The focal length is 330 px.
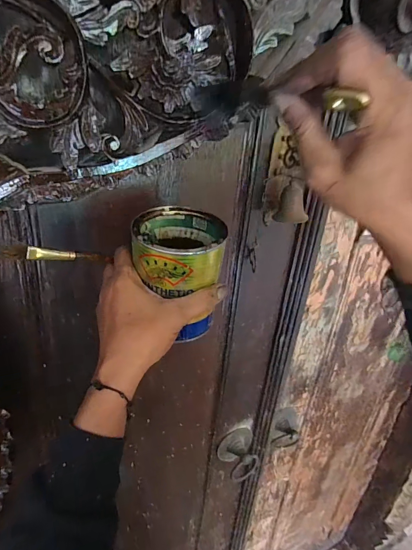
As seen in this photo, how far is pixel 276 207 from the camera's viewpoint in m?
0.544

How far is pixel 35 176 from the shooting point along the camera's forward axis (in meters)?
0.293

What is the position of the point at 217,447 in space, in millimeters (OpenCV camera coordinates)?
(24, 394, 773)

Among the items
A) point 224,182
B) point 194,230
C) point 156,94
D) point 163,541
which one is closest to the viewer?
point 156,94

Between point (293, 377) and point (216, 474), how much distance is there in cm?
29.9

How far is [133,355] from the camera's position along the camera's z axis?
0.293m

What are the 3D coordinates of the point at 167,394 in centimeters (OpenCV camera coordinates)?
(-7.5, 22.5, 63.1)

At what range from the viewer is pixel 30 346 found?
1.514 feet

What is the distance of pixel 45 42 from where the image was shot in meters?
0.254

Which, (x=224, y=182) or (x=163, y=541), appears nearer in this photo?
(x=224, y=182)

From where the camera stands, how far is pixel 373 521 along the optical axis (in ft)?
4.248

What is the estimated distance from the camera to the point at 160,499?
744 millimetres

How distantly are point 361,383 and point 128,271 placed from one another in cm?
87.2

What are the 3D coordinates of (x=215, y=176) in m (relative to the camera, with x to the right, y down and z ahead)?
(0.012, -0.145, 0.492)

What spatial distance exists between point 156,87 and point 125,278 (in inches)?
7.15

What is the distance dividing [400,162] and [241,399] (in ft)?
2.038

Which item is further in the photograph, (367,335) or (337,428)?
(337,428)

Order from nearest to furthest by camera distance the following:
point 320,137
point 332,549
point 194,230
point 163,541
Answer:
point 320,137, point 194,230, point 163,541, point 332,549

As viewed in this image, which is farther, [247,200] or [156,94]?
[247,200]

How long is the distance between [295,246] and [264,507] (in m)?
0.845

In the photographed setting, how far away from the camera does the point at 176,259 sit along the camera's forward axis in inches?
12.39

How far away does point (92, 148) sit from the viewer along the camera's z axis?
0.985 feet

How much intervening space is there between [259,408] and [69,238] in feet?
1.861
